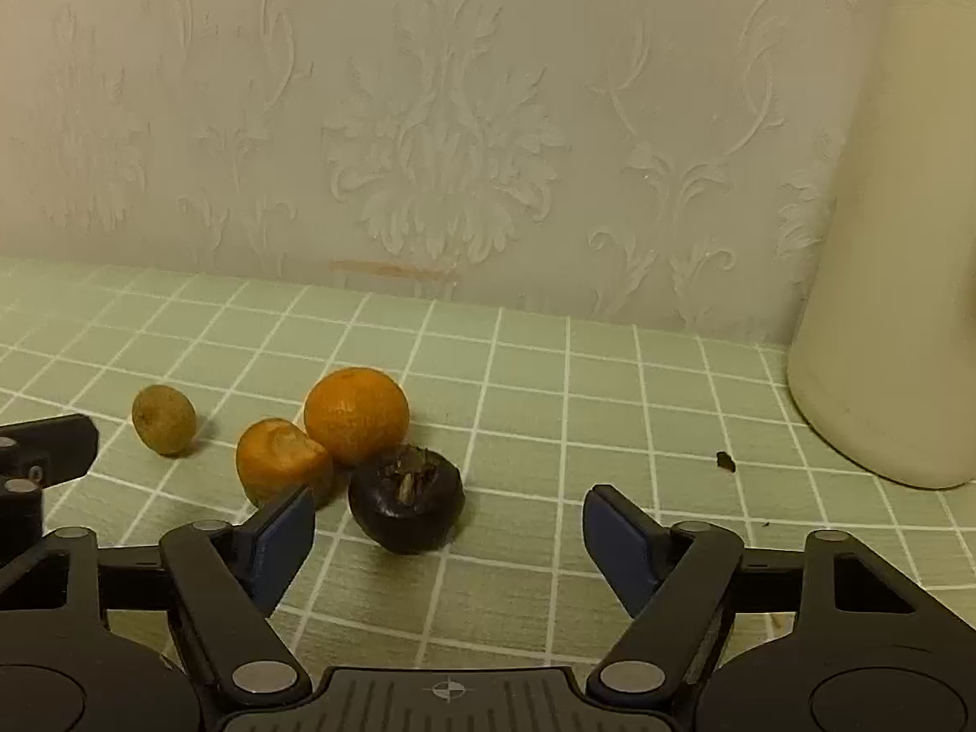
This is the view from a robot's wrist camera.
(1) From the camera's view, is it untrue that the cream thermos jug is not to the right of the orange fruit near column 358, row 415?
Solution: yes
(2) Suppose the cream thermos jug gets bumped rightward in the photo. Does that move it toward the centre?
Solution: no
